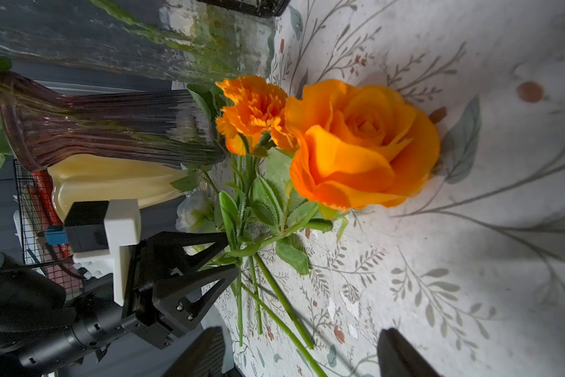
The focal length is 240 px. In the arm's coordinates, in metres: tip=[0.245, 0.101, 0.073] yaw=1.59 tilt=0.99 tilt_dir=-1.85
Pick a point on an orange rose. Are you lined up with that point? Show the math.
Orange rose: pixel (367, 155)
Where the gripper would land, going straight down: (405, 287)
Offset right in the picture ~ 0.004 m
Offset up in the picture ~ 0.068 m
Picture right, in the arm's axes = (cos(yaw), sin(yaw)) = (cos(1.59), sin(1.59)) = (-0.019, 1.000)
Picture up, in the arm's axes = (-sin(yaw), cos(yaw)) = (-1.000, -0.019)
Move = offset right * picture right + offset up * picture up = 0.004 * (-0.019, 1.000) + 0.068 * (-1.000, -0.019) = (-0.068, 0.003) m
Target = tip + move = (0.245, 0.101) + (-0.068, 0.003) = (0.177, 0.104) m
Length of the move = sqrt((-0.068)**2 + 0.003**2) = 0.068 m
Lined up (within 0.02 m)? 0.068 >= 0.02, so no
